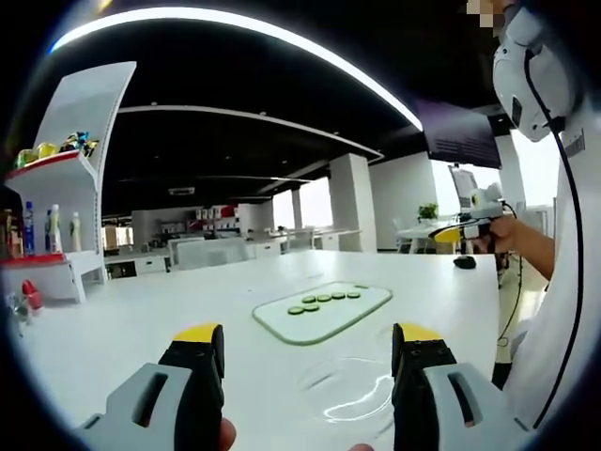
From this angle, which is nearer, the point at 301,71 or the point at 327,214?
the point at 301,71

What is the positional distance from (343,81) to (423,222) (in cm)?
228.0

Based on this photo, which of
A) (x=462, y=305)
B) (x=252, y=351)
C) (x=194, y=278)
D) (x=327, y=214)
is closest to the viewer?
(x=252, y=351)

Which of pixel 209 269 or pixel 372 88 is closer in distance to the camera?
pixel 209 269

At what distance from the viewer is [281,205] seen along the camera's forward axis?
593.5cm

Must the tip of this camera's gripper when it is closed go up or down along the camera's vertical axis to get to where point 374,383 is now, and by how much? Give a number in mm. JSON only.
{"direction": "down", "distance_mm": 119}

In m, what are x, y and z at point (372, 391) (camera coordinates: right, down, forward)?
(0.069, 0.171, 0.147)

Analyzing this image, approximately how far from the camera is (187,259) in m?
0.99

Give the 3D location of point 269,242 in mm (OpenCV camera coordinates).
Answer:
(-512, 199, 2744)

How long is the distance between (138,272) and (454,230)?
2.57 metres

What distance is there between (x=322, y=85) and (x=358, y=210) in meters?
2.89

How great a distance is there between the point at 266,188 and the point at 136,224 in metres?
4.36

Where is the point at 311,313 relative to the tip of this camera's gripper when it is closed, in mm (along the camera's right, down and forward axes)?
(12, 117, 243)

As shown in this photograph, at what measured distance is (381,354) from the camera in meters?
0.21

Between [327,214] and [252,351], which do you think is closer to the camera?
[252,351]

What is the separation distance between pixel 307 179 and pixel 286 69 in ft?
12.81

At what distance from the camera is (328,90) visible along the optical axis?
2365mm

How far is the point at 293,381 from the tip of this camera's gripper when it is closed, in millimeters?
139

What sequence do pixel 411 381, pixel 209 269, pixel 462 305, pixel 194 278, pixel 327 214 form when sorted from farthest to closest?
pixel 327 214 → pixel 209 269 → pixel 194 278 → pixel 462 305 → pixel 411 381

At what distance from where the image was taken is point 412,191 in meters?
4.45

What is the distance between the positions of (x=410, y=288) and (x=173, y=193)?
6152 millimetres

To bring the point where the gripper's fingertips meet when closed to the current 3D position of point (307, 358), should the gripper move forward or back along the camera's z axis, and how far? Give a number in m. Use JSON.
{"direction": "forward", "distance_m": 0.103}

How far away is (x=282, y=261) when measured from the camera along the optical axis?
3.433 ft

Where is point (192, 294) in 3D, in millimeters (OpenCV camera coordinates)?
(-351, 203, 517)

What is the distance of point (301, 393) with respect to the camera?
0.522 ft

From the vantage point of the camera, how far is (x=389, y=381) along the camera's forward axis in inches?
6.19

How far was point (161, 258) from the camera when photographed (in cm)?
180.7
